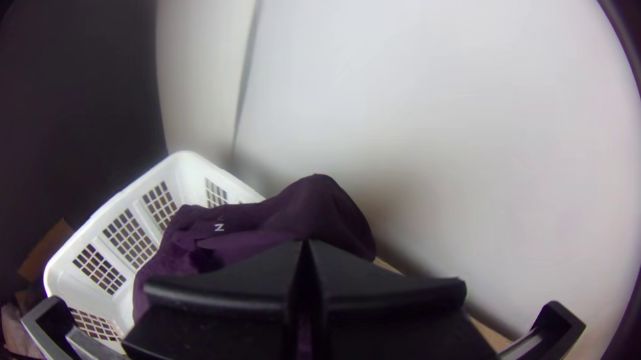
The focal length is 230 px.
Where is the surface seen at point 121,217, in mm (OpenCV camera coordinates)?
(-456, 82, 438)

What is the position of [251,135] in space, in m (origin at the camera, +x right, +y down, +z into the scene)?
(-0.165, -0.154, 0.695)

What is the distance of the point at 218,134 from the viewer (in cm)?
79.2

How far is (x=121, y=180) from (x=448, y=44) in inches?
54.70

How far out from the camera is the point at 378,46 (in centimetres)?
36.5

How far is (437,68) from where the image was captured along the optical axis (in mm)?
328

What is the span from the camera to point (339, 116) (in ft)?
1.65

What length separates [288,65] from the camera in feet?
1.62

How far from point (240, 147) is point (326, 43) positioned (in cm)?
46.3

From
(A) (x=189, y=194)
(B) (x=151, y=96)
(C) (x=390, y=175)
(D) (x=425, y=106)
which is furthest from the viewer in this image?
(B) (x=151, y=96)

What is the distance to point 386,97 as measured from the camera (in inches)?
16.45

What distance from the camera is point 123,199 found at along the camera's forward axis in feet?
1.41

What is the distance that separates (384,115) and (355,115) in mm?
66

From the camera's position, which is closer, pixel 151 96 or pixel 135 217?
pixel 135 217

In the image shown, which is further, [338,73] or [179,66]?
[179,66]

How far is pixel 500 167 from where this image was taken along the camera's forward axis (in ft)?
1.13

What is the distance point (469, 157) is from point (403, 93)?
0.623 feet

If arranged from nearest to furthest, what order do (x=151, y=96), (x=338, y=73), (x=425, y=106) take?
(x=425, y=106) < (x=338, y=73) < (x=151, y=96)

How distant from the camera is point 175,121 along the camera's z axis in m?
0.92

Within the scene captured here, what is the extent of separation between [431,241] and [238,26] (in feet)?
2.54

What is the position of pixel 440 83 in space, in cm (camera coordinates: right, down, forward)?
(25.0, -18.7, 34.0)

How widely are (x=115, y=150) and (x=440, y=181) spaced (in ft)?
4.12
